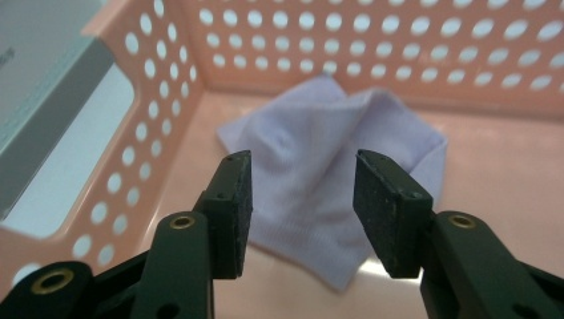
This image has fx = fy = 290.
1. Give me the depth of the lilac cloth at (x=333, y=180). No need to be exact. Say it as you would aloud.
five inches
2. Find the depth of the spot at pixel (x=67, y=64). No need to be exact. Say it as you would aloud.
four inches
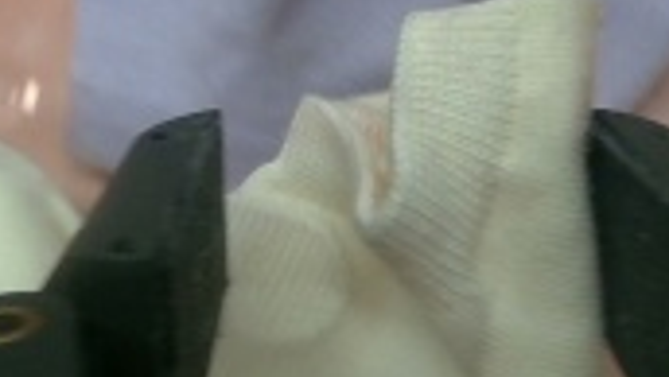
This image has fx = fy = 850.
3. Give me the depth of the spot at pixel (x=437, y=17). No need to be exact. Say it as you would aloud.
four inches
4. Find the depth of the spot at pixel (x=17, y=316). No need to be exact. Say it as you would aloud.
three inches
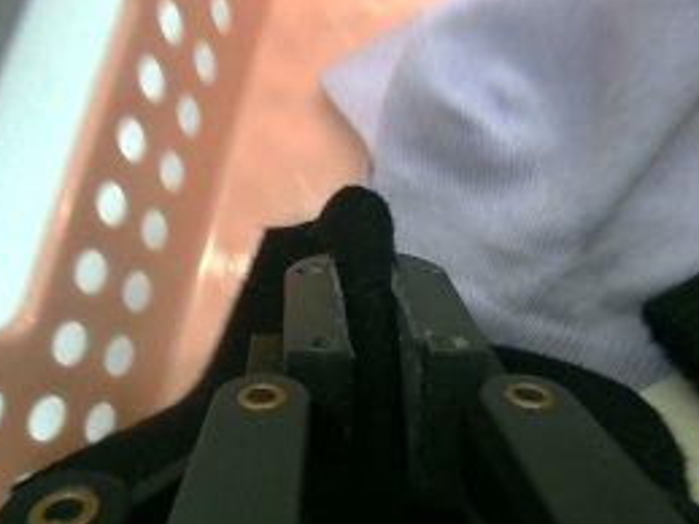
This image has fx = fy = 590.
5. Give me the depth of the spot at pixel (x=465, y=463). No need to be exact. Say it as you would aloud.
three inches
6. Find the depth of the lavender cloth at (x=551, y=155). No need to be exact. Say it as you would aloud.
four inches
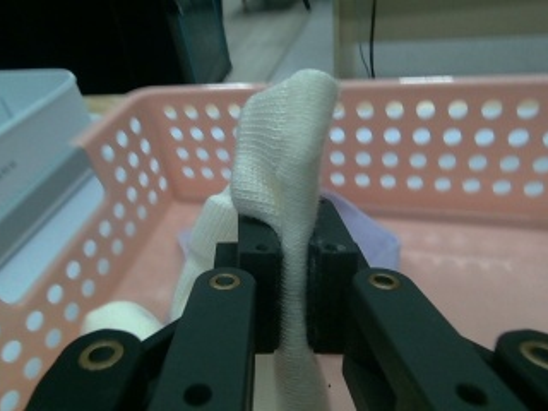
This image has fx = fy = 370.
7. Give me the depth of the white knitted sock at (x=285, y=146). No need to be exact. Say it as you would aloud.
four inches
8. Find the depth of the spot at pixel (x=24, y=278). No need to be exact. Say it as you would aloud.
nine inches
